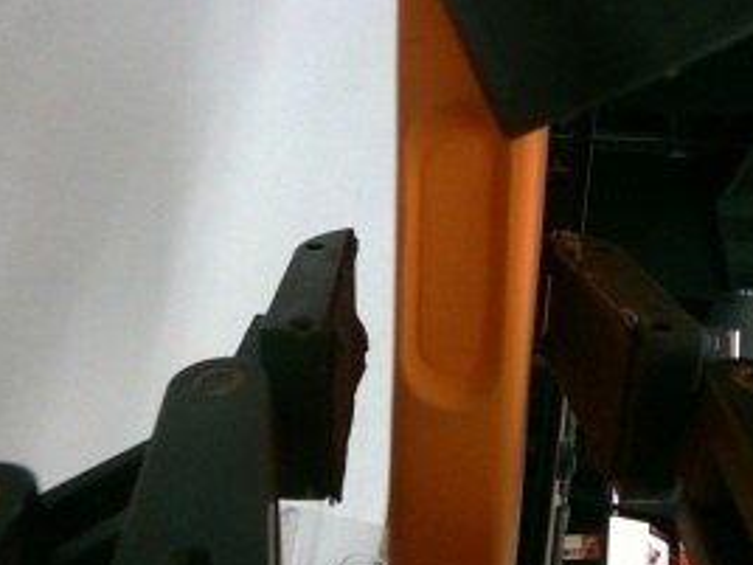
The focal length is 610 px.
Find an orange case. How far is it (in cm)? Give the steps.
Location: (442, 285)
Endpoints: (400, 252), (538, 255)
Apparent span = sqrt((538 - 400)^2 + (255 - 252)^2) = 138 px
Real span: about 1.5 cm
Depth = focal length * real span / apparent span = 610 * 1.5 / 138 = 6.6 cm
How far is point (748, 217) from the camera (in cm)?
198.1
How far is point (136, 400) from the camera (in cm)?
20.3
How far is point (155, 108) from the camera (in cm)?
20.0
